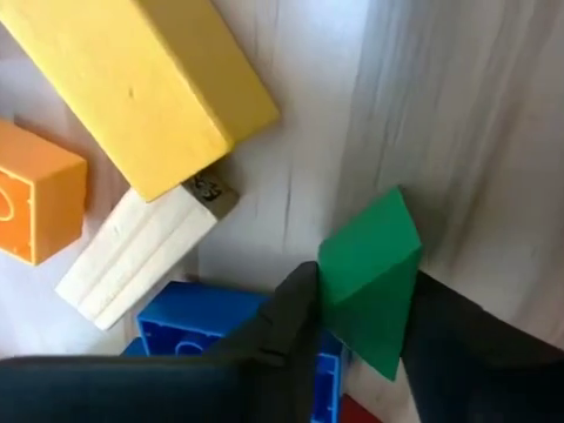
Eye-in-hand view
Between point [391, 322] and the plain wood block at [140, 254], the more distant from the lens is the plain wood block at [140, 254].
Seen from the camera, the long yellow block at [132, 87] lies at a depth of 79 mm.
From the look of it, the green block at [368, 276] is 84 mm from the camera.
The range from the camera to the orange block at [4, 193] is 117 mm.
The blue block at [193, 329] is at a depth of 118 mm.
